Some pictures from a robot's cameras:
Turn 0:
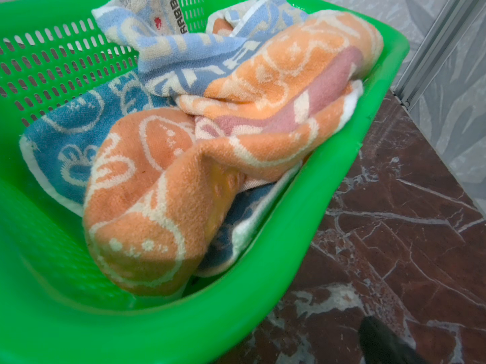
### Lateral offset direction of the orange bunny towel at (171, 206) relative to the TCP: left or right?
left

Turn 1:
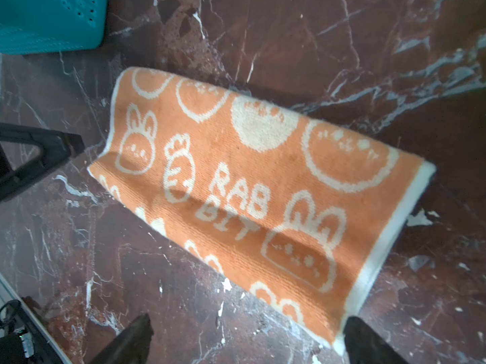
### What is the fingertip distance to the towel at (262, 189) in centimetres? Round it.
8

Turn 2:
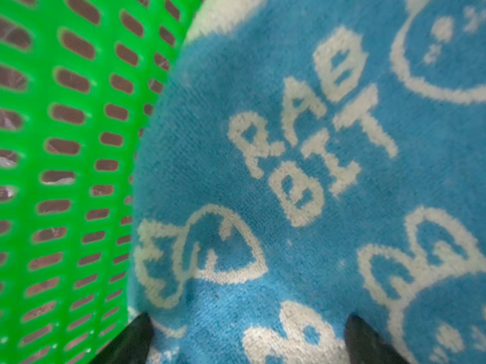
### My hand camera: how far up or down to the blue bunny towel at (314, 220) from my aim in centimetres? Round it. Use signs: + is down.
-4

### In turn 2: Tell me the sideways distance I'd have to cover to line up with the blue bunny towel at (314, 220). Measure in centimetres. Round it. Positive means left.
-3

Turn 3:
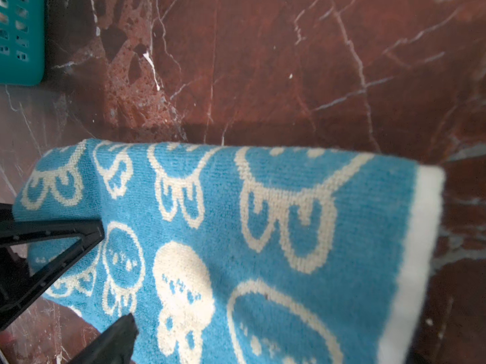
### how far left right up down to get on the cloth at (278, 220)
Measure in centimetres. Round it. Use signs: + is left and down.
-1, -4

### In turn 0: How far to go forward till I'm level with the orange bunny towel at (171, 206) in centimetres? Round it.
4

